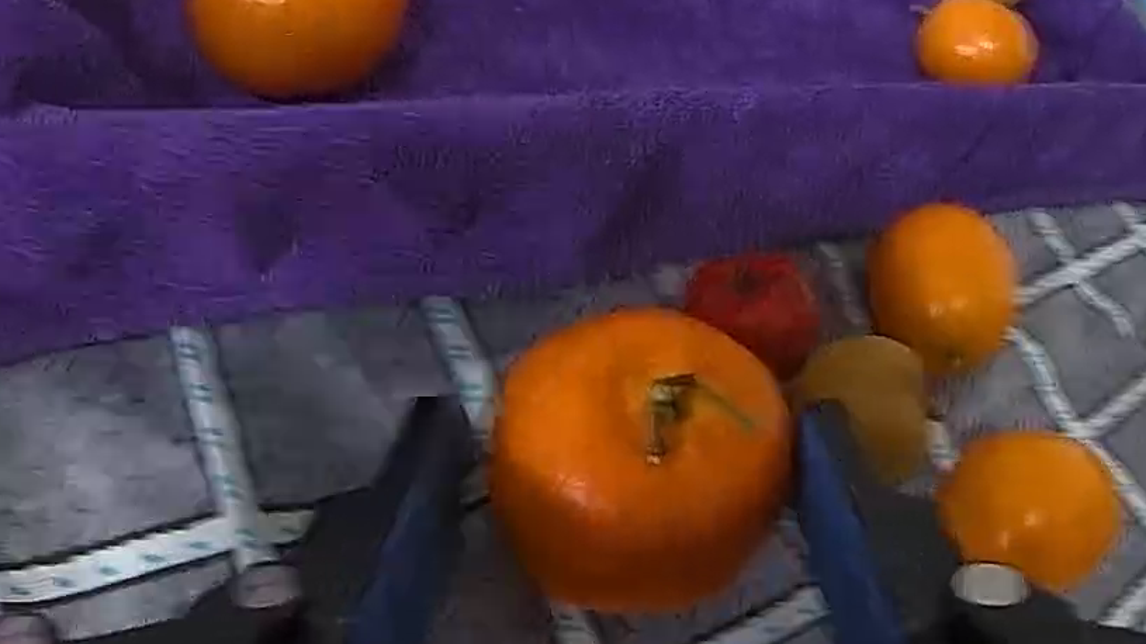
Q: Does the oval orange fruit at (643, 445) have a width larger than 20 mm?
Options: Yes | No
A: Yes
Q: The spot occupied by the oval orange fruit at (643, 445) is where the red fruit at (761, 300) needs to end up; what move in the camera's left/right, up/down and forward/back directions gets it there?
Options: right 21 mm, down 13 mm, back 42 mm | left 21 mm, down 13 mm, back 42 mm
A: left 21 mm, down 13 mm, back 42 mm
